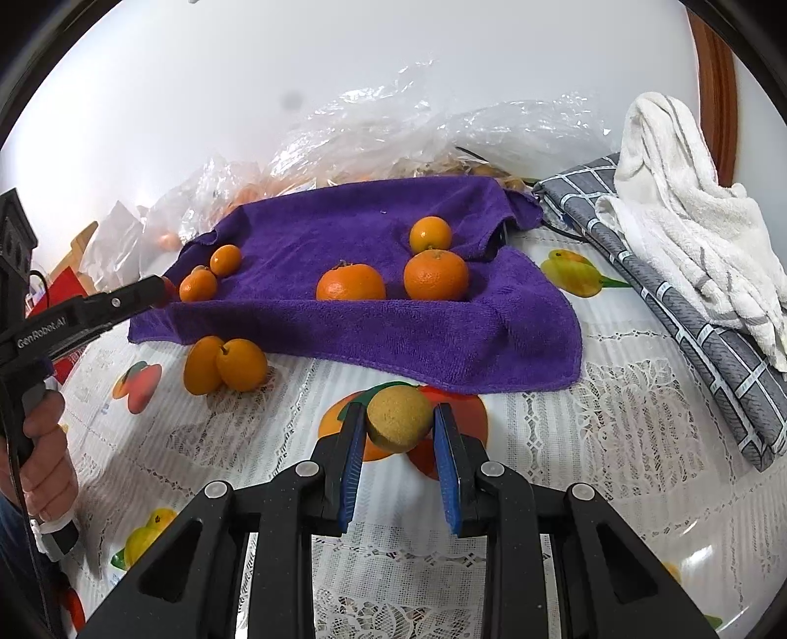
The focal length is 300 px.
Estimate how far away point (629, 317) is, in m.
0.162
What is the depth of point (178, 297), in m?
0.247
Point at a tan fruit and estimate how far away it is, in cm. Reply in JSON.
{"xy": [400, 424], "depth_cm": 10.4}
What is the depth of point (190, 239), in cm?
35.8
